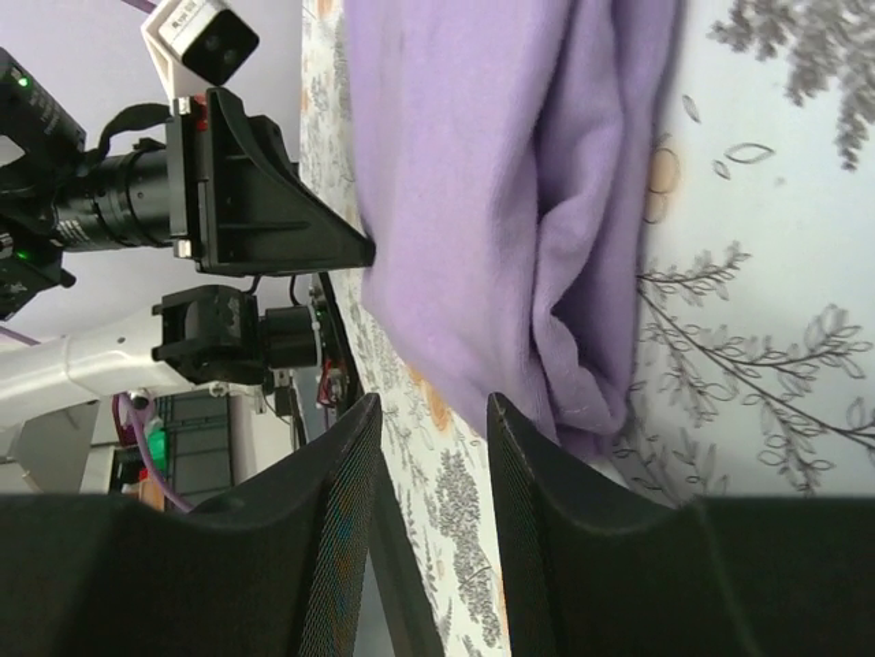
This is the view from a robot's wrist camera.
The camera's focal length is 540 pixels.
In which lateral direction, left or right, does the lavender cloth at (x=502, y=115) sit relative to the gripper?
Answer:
right
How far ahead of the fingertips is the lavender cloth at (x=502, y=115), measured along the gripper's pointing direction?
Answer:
1.0 in
